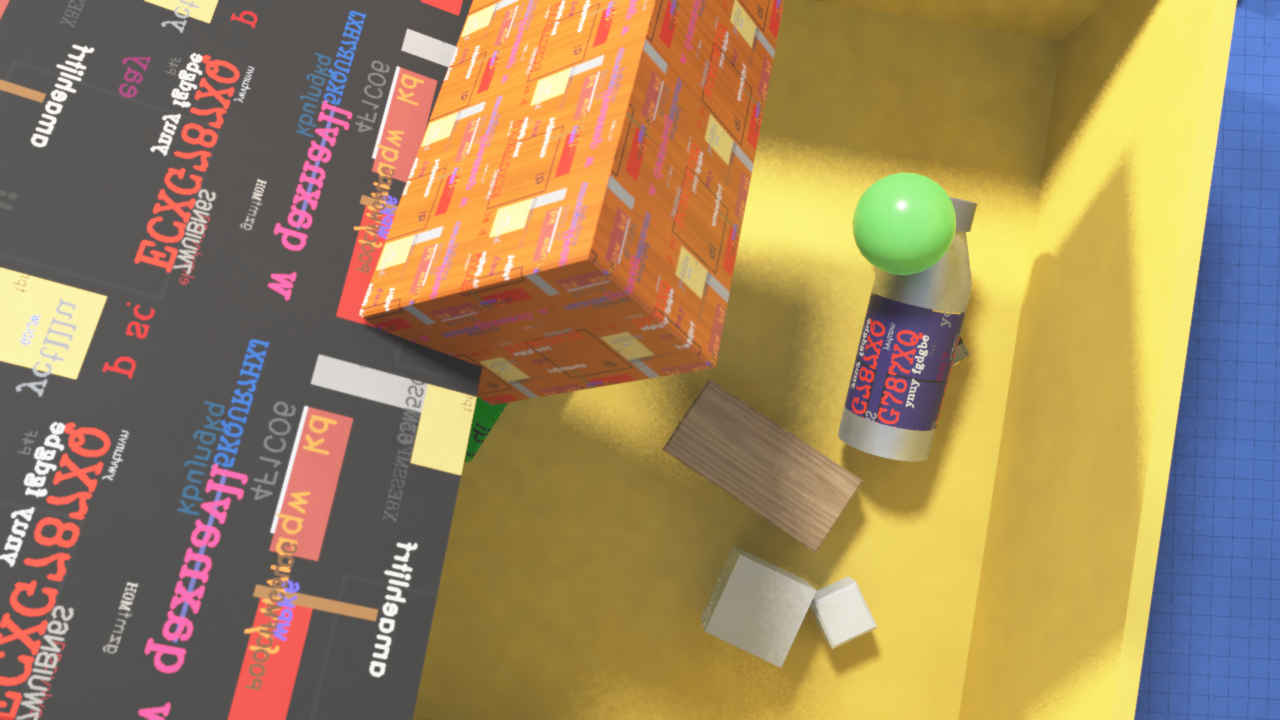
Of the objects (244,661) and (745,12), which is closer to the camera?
(244,661)

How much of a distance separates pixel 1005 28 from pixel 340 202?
1.179 ft

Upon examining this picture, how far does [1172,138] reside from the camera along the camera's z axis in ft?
1.383

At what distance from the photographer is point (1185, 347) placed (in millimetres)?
398

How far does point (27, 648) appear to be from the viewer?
11.68 inches

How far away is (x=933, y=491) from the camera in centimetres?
56.2

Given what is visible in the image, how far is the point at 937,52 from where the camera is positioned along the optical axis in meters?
0.574

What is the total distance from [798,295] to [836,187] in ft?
0.190

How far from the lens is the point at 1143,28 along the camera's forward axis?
18.43 inches

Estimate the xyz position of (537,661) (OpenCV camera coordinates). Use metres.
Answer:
(-0.050, 0.148, 0.558)

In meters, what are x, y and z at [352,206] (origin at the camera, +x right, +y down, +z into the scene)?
(-0.097, -0.052, 0.382)

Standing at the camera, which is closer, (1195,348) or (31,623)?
(31,623)

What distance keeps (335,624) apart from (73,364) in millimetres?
106

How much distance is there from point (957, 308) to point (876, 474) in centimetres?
9.9

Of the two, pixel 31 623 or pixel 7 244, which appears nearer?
pixel 31 623

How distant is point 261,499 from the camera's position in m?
0.334

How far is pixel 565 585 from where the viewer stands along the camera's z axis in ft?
1.836

